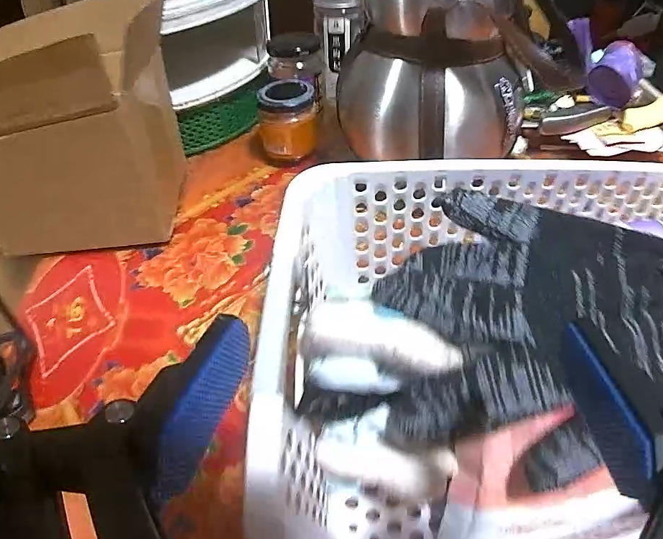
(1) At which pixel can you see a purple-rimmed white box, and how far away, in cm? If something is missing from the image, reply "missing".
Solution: missing
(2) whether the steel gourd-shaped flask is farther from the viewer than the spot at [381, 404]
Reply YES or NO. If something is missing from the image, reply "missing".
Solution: YES
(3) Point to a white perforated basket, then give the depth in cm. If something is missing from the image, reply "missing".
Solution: [301, 263], 21cm
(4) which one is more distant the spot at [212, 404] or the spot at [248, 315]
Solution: spot at [248, 315]
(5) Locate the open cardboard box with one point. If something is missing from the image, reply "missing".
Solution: [64, 134]
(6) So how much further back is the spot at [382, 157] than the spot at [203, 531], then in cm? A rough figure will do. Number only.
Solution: 11
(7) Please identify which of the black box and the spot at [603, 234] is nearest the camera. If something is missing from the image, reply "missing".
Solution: missing
